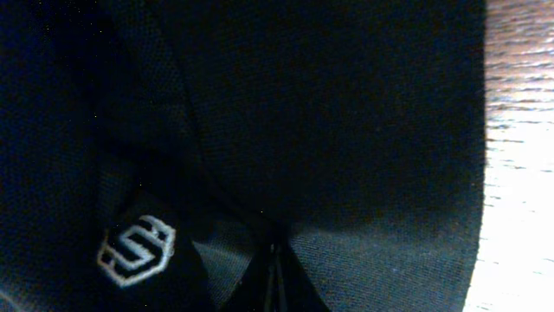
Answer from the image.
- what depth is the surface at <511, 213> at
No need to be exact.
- The camera is 7 cm from the surface at <511, 213>.
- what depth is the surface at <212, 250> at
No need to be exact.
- The camera is 10 cm from the surface at <212, 250>.
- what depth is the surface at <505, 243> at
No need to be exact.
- The camera is 7 cm from the surface at <505, 243>.
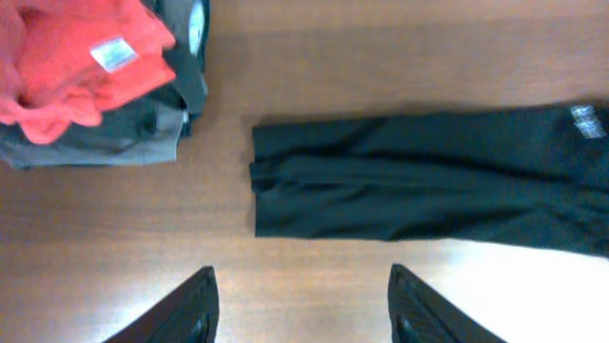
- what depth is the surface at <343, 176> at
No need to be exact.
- The camera is 39 cm from the surface at <343, 176>.
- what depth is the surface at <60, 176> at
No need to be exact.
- The camera is 42 cm from the surface at <60, 176>.
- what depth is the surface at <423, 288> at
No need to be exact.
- The camera is 8 cm from the surface at <423, 288>.
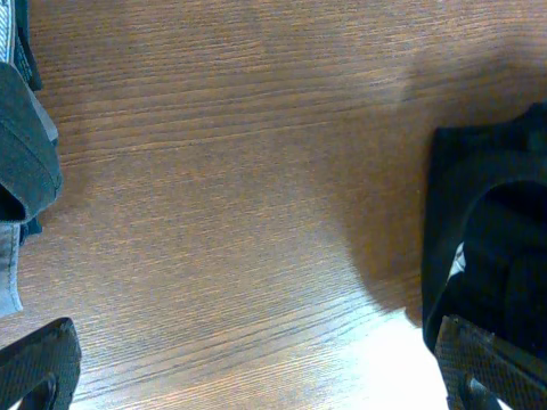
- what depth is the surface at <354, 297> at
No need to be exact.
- The camera is 30 cm from the surface at <354, 297>.
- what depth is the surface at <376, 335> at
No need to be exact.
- The camera is 31 cm from the surface at <376, 335>.
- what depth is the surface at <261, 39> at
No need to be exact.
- The camera is 25 cm from the surface at <261, 39>.
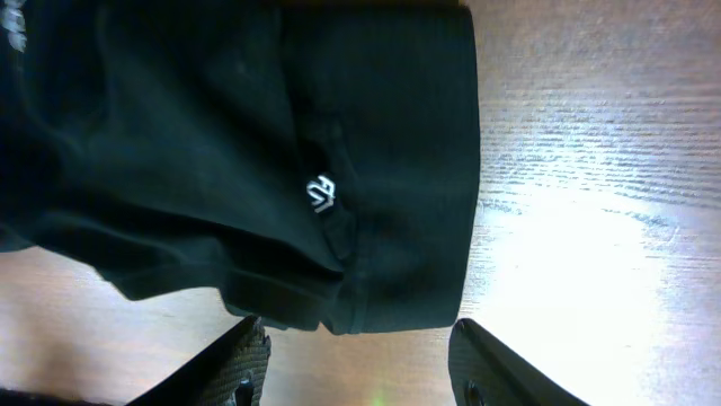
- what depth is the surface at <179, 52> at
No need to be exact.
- The camera is 12 cm from the surface at <179, 52>.
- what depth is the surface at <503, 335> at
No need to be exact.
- The camera is 25 cm from the surface at <503, 335>.
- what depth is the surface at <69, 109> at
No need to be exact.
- The camera is 14 cm from the surface at <69, 109>.
